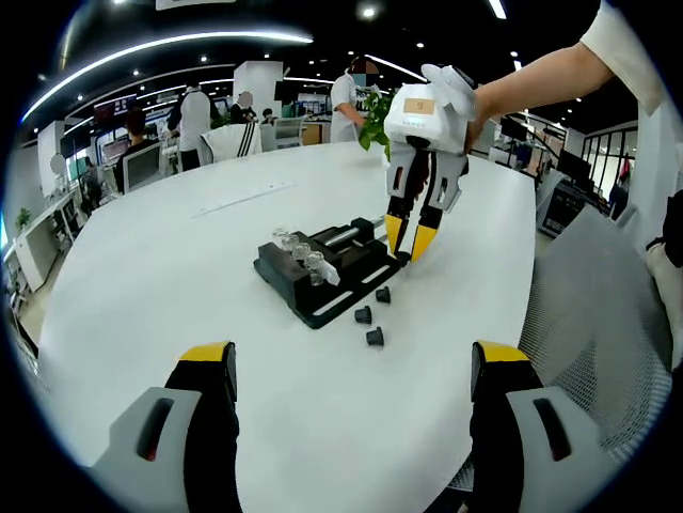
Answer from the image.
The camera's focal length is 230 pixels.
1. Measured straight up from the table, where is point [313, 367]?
0.0 cm
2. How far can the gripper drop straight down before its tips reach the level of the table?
7.6 cm
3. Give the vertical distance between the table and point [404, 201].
10.0 cm
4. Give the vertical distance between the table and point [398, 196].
10.5 cm
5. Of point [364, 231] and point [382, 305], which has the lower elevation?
point [382, 305]
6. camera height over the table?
18.8 cm
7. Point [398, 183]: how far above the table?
11.9 cm
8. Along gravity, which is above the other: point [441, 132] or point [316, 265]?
point [441, 132]
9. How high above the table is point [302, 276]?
4.4 cm
